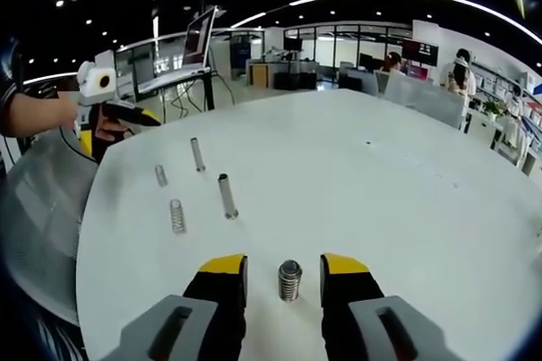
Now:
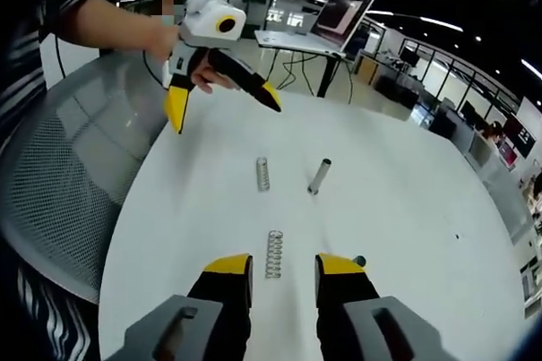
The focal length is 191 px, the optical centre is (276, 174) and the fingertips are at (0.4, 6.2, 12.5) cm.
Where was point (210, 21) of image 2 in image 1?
[93, 82]
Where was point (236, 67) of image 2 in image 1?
[121, 110]
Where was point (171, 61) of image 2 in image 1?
[78, 119]
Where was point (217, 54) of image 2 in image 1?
[106, 106]
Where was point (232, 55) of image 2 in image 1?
[116, 102]
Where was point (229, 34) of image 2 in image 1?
[108, 87]
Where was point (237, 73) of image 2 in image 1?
[124, 114]
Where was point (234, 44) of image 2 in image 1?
[114, 94]
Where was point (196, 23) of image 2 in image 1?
[86, 88]
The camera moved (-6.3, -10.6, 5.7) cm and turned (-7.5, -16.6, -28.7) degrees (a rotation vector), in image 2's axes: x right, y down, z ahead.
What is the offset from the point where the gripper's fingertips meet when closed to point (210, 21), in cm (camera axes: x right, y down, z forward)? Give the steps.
In image 1: (93, 82)
Lens distortion: too large to triangulate
Depth: about 16.0 cm
Right of the camera: about -7.7 cm
Down from the camera: about -18.2 cm
From the fingertips = (right, down, depth) - fingertips = (-7.7, -18.2, 16.0) - (0.4, 6.2, 12.5) = (-8.1, -24.4, 3.5) cm
Between the fingers? no
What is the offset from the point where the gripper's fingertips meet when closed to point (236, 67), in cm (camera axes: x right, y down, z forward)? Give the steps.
In image 1: (121, 110)
Lens distortion: too large to triangulate
Depth: about 23.5 cm
Right of the camera: about -5.7 cm
Down from the camera: about -15.2 cm
From the fingertips = (right, down, depth) - fingertips = (-5.7, -15.2, 23.5) - (0.4, 6.2, 12.5) = (-6.1, -21.4, 11.0) cm
Between the fingers? no
